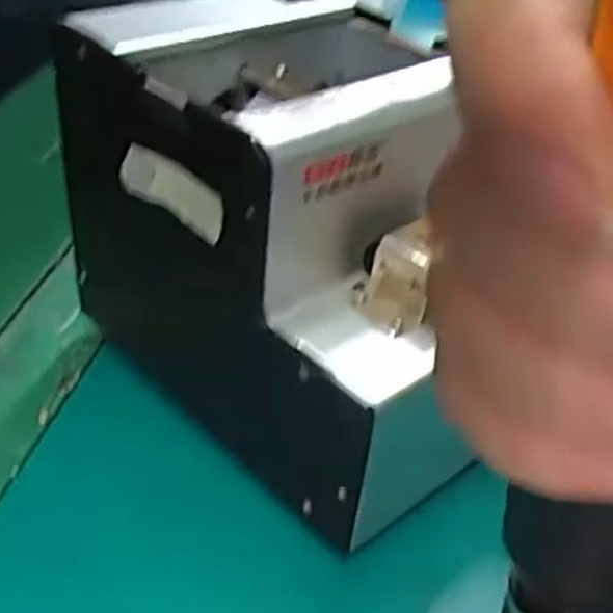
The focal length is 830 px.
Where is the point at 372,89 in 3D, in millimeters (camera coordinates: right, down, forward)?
(23, -77, 295)

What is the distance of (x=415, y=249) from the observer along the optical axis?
0.950ft

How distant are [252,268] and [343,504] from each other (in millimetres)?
88

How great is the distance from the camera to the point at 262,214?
0.869 ft

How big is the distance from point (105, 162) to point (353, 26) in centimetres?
12.2

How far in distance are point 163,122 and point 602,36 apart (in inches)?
8.40

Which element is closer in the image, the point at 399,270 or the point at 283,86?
the point at 399,270

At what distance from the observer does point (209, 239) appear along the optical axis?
288 mm

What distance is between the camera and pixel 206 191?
0.28 meters

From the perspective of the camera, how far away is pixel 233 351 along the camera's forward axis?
0.30 m

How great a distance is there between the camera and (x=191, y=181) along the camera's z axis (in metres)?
0.28

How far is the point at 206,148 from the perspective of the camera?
10.79 inches

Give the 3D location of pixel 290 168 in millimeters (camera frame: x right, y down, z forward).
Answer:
(-5, -43, 262)

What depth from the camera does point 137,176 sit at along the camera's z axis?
308mm

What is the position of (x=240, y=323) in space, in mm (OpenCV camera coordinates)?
(-23, 6, 290)

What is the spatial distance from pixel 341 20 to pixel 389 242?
119mm

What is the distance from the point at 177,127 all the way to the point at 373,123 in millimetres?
66

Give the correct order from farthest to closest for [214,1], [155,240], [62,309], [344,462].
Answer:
1. [62,309]
2. [214,1]
3. [155,240]
4. [344,462]

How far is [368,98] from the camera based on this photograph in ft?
0.97

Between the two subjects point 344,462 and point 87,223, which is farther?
point 87,223

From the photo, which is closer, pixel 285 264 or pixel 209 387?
pixel 285 264

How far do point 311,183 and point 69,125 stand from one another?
0.13m

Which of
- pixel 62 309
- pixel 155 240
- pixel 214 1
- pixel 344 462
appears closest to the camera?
pixel 344 462
